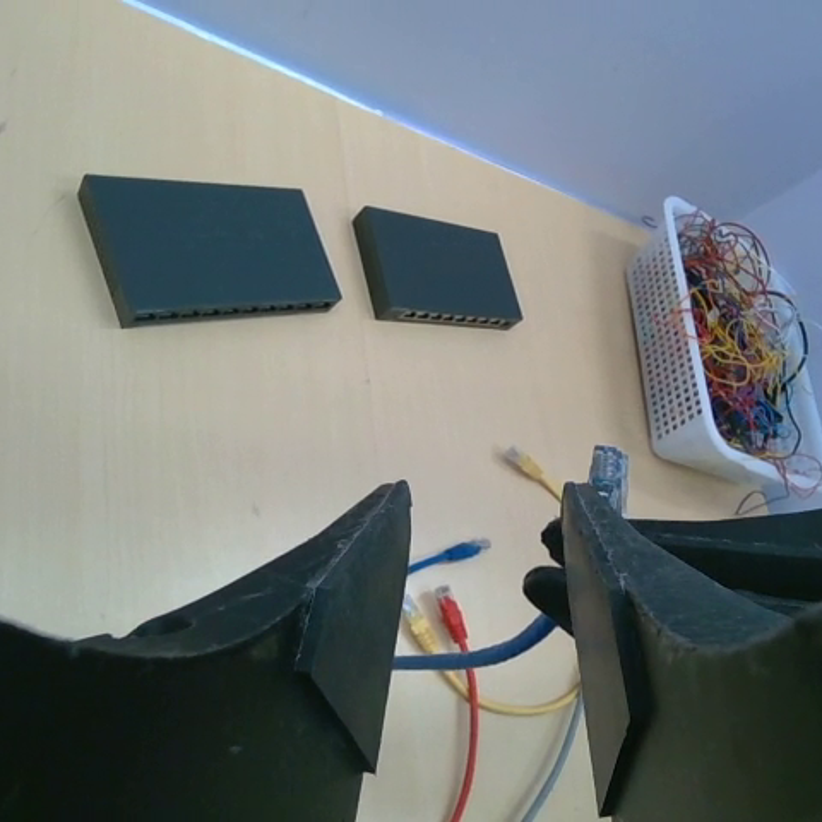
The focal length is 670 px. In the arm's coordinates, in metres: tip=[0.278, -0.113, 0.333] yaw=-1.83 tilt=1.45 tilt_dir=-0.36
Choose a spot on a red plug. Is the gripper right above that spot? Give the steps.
Red plug: pixel (447, 607)
Spot straight below the gripper: (129, 682)
Offset right in the image: about 0.205 m
Offset up in the image: about 0.074 m
Image right, in the arm's axes = (cos(yaw), sin(yaw)) = (cos(-1.83), sin(-1.83)) = (-0.256, -0.967)
Image up, in the arm's axes = (-sin(yaw), cos(yaw)) = (0.967, -0.256)
Move = offset right * image right + offset up * image up = 0.205 * (-0.256, -0.967) + 0.074 * (0.967, -0.256) = (0.019, -0.217) m
New position = tip + move = (0.278, -0.113) + (0.019, -0.217) = (0.297, -0.330) m
Length of the move = sqrt(0.019^2 + (-0.217)^2) = 0.218 m
Lined up (within 0.02 m)? 0.218 >= 0.02, so no
